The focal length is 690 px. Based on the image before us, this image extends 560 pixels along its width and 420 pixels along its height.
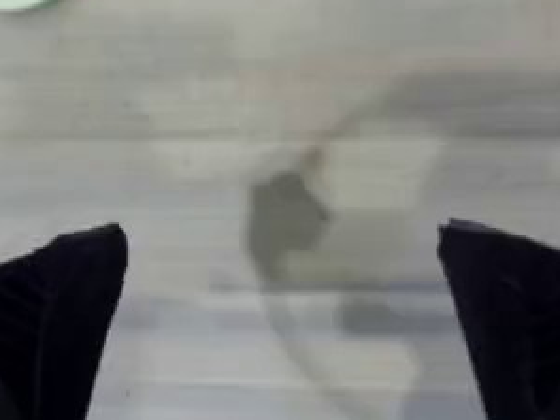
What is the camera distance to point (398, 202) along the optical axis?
1.304 ft

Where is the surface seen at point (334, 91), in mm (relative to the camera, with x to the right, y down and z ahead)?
(31, -69, 395)

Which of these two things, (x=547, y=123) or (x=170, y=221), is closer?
(x=547, y=123)

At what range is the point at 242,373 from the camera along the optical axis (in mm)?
417

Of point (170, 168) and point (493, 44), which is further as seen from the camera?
point (170, 168)

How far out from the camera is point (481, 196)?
0.392m

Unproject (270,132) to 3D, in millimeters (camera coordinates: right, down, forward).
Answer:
(-6, -45, 401)

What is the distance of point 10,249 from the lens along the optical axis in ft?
1.399

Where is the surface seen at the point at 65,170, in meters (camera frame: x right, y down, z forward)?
(-0.130, -0.024, 0.417)

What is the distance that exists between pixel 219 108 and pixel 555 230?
0.204 m

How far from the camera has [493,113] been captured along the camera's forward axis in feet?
1.269

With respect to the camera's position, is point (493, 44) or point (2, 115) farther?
point (2, 115)

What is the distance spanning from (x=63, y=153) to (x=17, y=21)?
3.29 inches

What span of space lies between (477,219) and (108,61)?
0.770 feet

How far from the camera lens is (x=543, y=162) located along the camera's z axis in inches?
15.23

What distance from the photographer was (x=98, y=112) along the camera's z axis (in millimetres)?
411

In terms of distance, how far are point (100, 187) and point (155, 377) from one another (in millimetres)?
120

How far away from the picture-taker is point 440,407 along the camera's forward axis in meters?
0.406

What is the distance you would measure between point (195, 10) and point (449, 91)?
0.154 meters

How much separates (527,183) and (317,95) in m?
0.128

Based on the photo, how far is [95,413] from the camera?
1.409 feet
